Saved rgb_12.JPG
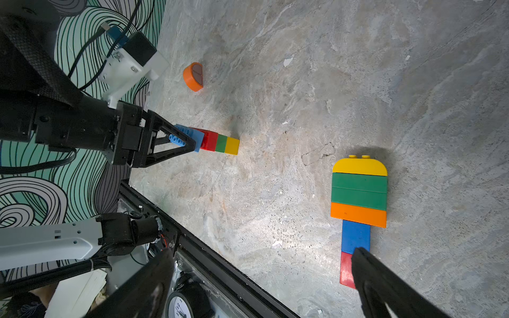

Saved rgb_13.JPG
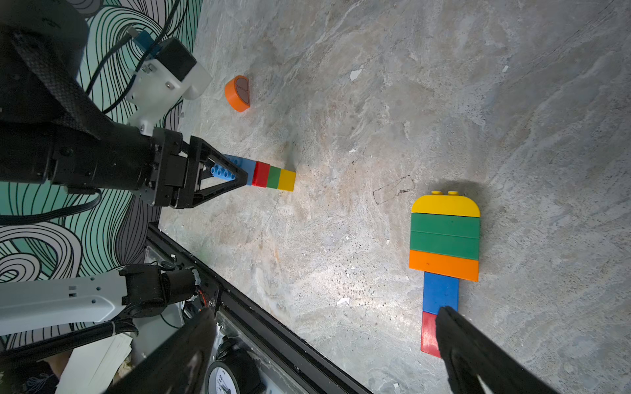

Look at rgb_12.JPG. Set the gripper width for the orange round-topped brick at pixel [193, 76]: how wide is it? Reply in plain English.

About 2.0 in across.

